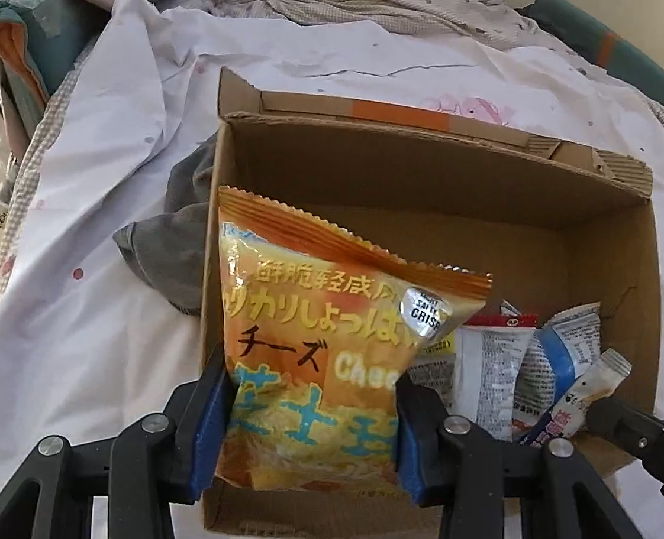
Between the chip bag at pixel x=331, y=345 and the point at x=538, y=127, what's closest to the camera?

The chip bag at pixel x=331, y=345

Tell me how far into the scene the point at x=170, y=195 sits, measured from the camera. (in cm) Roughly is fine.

30 centimetres

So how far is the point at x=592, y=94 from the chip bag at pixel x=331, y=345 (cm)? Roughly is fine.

83 centimetres

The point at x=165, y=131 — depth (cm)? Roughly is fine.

36 centimetres

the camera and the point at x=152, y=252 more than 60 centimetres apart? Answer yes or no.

No

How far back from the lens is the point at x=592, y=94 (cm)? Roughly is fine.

56 centimetres

